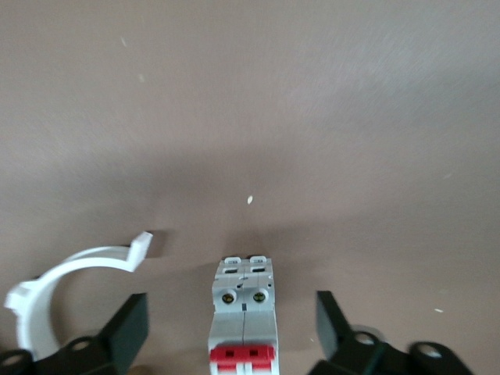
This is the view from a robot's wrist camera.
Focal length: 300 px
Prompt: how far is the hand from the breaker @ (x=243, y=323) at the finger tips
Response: 14 mm.

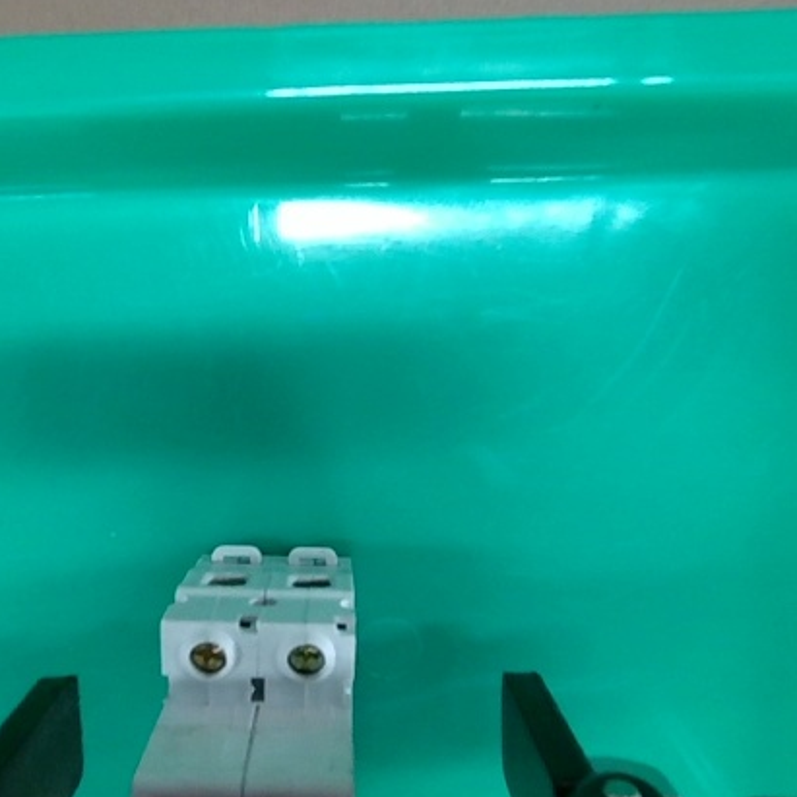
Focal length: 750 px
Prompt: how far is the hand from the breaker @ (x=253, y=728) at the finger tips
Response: 35 mm.

